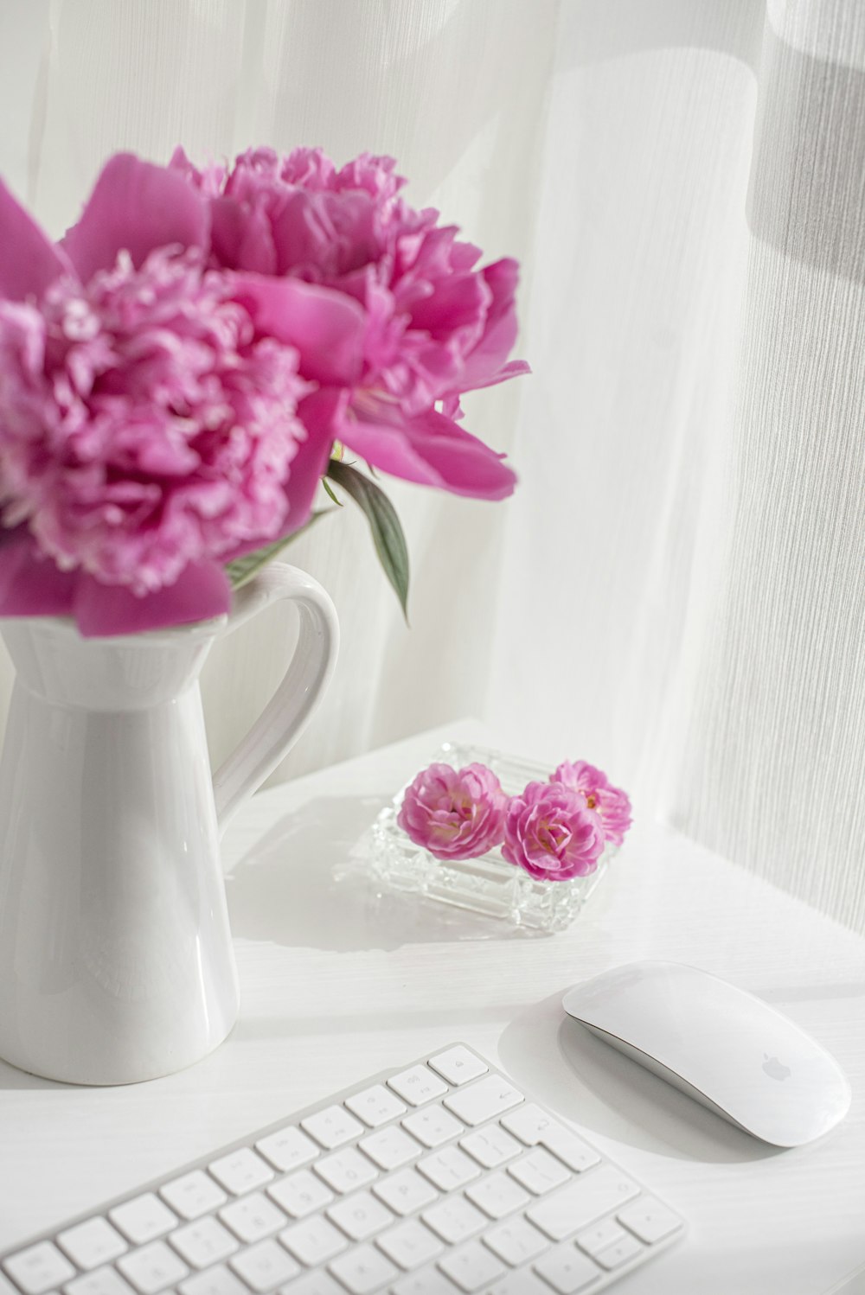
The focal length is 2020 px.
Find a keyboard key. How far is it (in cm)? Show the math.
Position in the image: (583, 1202)
Edge pixels: (536, 1224), (630, 1178)
Size in pixels = √((630 − 536)² + (1224 − 1178)²) = 105 px
Actual size ≈ 3.4 cm
Depth = focal length × actual size / size in pixels = 2020 × 3.4 / 105 = 65.4 cm
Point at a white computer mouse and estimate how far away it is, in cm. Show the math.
Position in the image: (716, 1048)
Edge pixels: (586, 980), (843, 1115)
Size in pixels = √((843 − 586)² + (1115 − 980)²) = 290 px
Actual size ≈ 10.4 cm
Depth = focal length × actual size / size in pixels = 2020 × 10.4 / 290 = 72.4 cm
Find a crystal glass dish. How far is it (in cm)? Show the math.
Position in the image: (484, 869)
Edge pixels: (378, 817), (586, 900)
Size in pixels = √((586 − 378)² + (900 − 817)²) = 224 px
Actual size ≈ 9.1 cm
Depth = focal length × actual size / size in pixels = 2020 × 9.1 / 224 = 82.1 cm
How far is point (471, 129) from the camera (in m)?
0.912
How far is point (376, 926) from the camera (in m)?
0.808
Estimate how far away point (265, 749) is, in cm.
73.0
